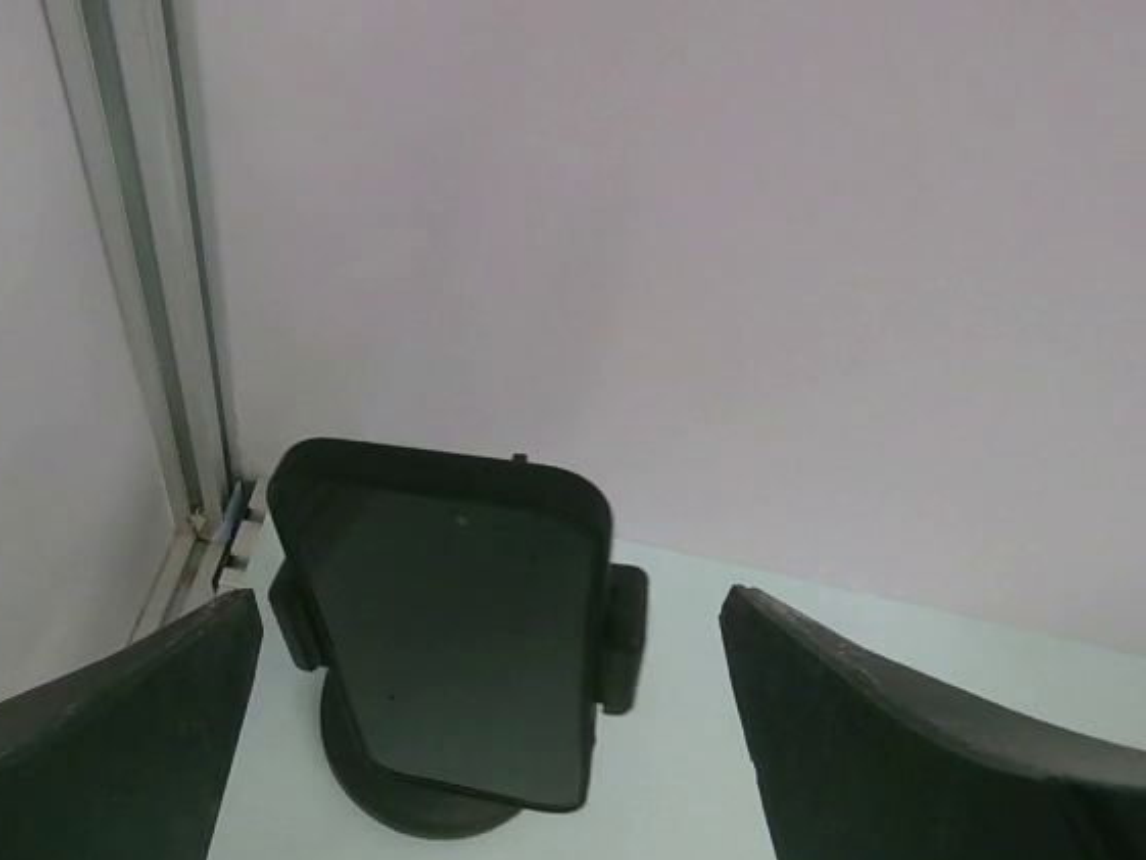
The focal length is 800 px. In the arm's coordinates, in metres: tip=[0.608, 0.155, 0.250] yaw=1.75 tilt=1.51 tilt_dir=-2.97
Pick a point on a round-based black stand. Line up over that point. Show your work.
Round-based black stand: at (413, 807)
Where the gripper would land: (401, 856)
Gap right in the image: about 0.003 m
Gap up in the image: about 0.018 m
Image right, in the arm's axes = (cos(yaw), sin(yaw)) = (cos(1.75), sin(1.75)) = (-0.178, 0.984)
Image up, in the arm's axes = (-sin(yaw), cos(yaw)) = (-0.984, -0.178)
Move = gap right * image right + gap up * image up = 0.003 * (-0.178, 0.984) + 0.018 * (-0.984, -0.178) = (-0.018, 0.000) m
New position = tip + move = (0.608, 0.155) + (-0.018, 0.000) = (0.590, 0.155) m
Distance to move = sqrt((-0.018)^2 + 0.000^2) = 0.018 m
Lined up to begin with (within 0.02 m)? 0.018 < 0.02, so yes
